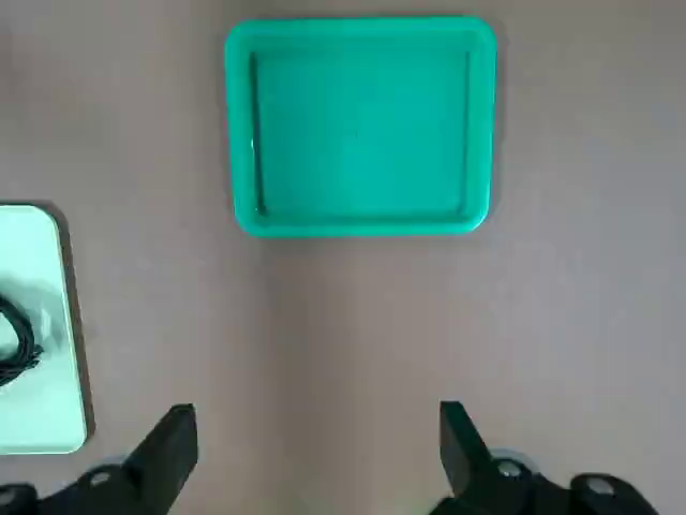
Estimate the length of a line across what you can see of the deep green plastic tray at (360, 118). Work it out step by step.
Real size: about 33.2 cm
Edge pixels: (229, 129), (492, 124)
Size in pixels = sqrt((492 - 229)^2 + (129 - 124)^2) = 263 px
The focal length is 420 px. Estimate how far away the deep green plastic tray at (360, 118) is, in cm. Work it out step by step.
Distance from the camera = focal length * real size / size in pixels = 420 * 33.2 / 263 = 53.0 cm
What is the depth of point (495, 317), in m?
0.597
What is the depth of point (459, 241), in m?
0.575
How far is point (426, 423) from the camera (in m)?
0.631
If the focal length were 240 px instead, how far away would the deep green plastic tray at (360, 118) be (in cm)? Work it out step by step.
Distance from the camera = focal length * real size / size in pixels = 240 * 33.2 / 263 = 30.3 cm
